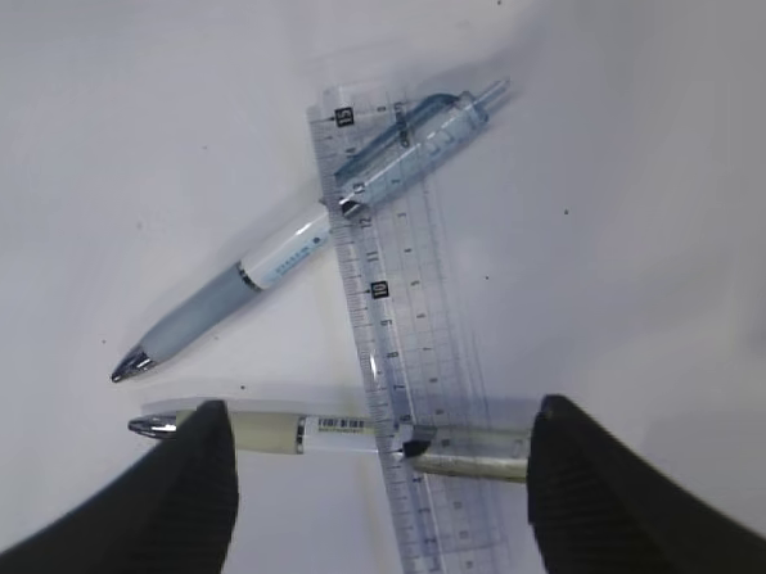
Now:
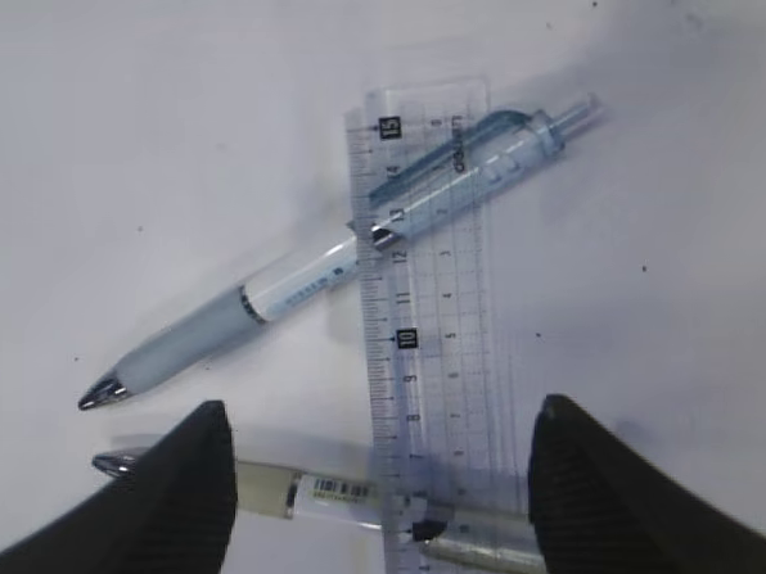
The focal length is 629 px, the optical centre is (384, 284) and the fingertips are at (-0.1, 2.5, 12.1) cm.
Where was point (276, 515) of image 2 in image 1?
[289, 452]
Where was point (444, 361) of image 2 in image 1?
[413, 305]
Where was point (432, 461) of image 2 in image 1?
[412, 389]
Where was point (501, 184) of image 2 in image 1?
[441, 154]
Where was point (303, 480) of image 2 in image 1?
[308, 421]
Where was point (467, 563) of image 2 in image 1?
[451, 472]
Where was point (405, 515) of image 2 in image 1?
[396, 437]
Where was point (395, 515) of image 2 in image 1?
[387, 438]
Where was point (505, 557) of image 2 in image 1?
[483, 463]
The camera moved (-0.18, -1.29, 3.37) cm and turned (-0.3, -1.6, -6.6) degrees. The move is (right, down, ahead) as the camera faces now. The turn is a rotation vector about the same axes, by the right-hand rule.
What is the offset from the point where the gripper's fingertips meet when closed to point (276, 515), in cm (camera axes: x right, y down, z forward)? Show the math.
Same point in image 1: (289, 452)
Lens distortion: small
Corrected for the turn = (289, 452) rotated by (0.3, 1.6, 6.6) degrees = (289, 437)
Shift in y = 437 - 515 = -78 px
Pixels from centre = 437 - 284 = 153 px
Depth = (focal length * move down - pixels from centre * move ahead) / shift = (629 * (-1.29) - 153 * 3.37) / (-78) = (-811.41 - 515.61) / (-78) = -1327.02 / (-78) = 17.0 cm
Right of the camera = (x - centre x) * depth / focal length = (276 - 384) * 17.0 / 629 = -2.9 cm
Down from the camera = (y - centre y) * depth / focal length = (515 - 284) * 17.0 / 629 = 6.2 cm
Offset = (right, down, depth) - fingertips = (-2.9, 6.2, 17.0) - (-0.1, 2.5, 12.1) = (-2.8, 3.7, 4.9) cm
Between the fingers? no
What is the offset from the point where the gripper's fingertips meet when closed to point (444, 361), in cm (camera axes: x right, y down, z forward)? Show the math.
Same point in image 1: (413, 305)
Lens distortion: small
Corrected for the turn = (413, 305) rotated by (0.3, 1.6, 6.6) degrees = (428, 306)
Shift in y = 306 - 361 = -55 px
Pixels from centre = 306 - 284 = 22 px
Depth = (focal length * move down - pixels from centre * move ahead) / shift = (629 * (-1.29) - 22 * 3.37) / (-55) = (-811.41 - 74.14) / (-55) = -885.55 / (-55) = 16.1 cm
Right of the camera = (x - centre x) * depth / focal length = (444 - 384) * 16.1 / 629 = 1.5 cm
Down from the camera = (y - centre y) * depth / focal length = (361 - 284) * 16.1 / 629 = 2.0 cm
Offset = (right, down, depth) - fingertips = (1.5, 2.0, 16.1) - (-0.1, 2.5, 12.1) = (1.6, -0.5, 4.0) cm
Between the fingers? no
